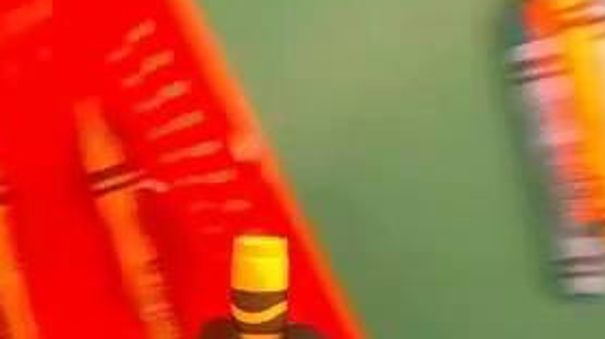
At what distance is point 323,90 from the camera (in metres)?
0.201

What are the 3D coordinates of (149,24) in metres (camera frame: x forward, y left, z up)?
(0.136, 0.030, 0.028)

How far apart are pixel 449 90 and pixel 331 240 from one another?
0.180 ft

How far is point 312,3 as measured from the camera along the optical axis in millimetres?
199

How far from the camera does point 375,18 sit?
8.07 inches

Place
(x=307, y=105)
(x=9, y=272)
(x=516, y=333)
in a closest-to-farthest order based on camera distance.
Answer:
(x=9, y=272), (x=307, y=105), (x=516, y=333)

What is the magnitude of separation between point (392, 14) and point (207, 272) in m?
0.089

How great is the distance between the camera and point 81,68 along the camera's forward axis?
0.169 meters

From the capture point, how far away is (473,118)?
0.709 ft

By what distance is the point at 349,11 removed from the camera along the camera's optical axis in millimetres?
202

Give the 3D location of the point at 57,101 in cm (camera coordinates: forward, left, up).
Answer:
(17.3, 6.2, 1.7)

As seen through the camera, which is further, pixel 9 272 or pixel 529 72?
pixel 529 72

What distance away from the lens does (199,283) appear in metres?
0.181

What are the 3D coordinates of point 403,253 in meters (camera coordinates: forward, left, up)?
(0.212, -0.029, -0.025)

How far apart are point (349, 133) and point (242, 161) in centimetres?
7.2

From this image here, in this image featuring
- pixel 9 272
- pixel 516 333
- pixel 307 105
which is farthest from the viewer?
pixel 516 333

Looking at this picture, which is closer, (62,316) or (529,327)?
(62,316)

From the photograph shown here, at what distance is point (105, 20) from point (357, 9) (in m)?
0.081

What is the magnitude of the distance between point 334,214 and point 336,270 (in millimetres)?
16

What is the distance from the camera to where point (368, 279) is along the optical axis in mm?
208

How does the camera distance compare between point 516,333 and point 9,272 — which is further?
point 516,333

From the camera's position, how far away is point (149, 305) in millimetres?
180

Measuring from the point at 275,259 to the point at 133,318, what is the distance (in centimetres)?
9.8
